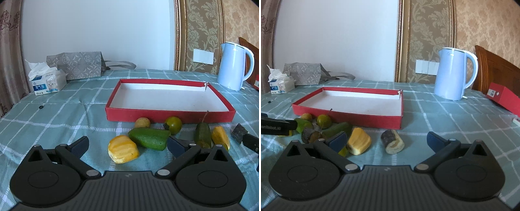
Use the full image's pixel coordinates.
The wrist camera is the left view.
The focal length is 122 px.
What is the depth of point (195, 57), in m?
0.65
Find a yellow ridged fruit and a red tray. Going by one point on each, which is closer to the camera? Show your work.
Yellow ridged fruit: at (123, 149), depth: about 16.7 cm
Red tray: at (170, 115), depth: about 23.0 cm
Compare the depths: 16.7 < 23.0
Closer: yellow ridged fruit
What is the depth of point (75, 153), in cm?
9.8
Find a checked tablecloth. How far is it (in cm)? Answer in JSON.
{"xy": [64, 116], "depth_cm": 27.5}
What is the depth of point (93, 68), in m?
0.51
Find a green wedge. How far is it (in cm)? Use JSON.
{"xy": [149, 140], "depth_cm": 17.8}
